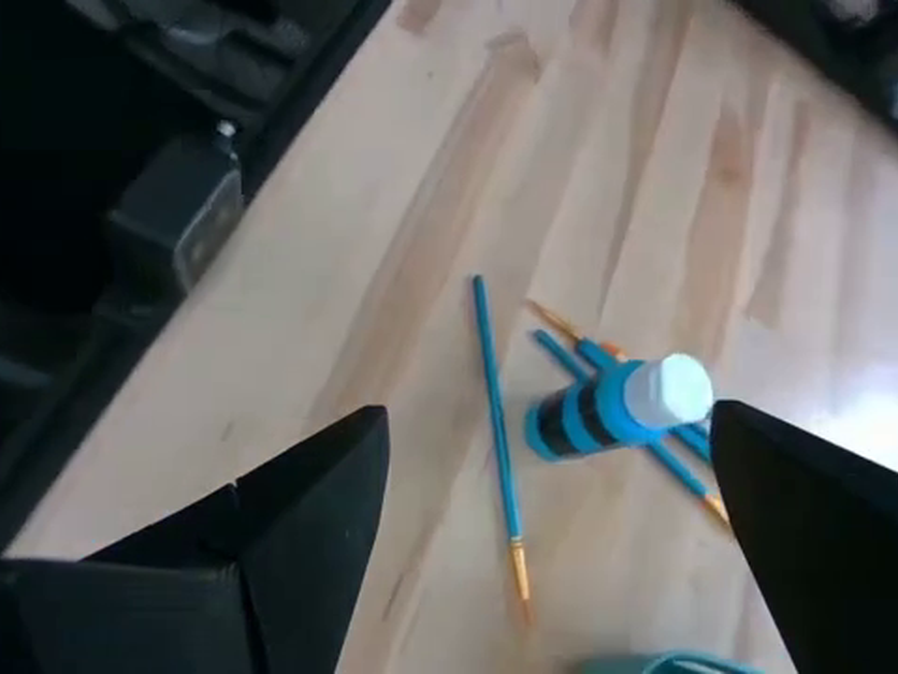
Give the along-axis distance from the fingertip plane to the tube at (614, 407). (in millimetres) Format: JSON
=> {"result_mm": 120}
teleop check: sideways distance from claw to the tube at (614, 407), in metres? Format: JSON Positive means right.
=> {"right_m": 0.031}
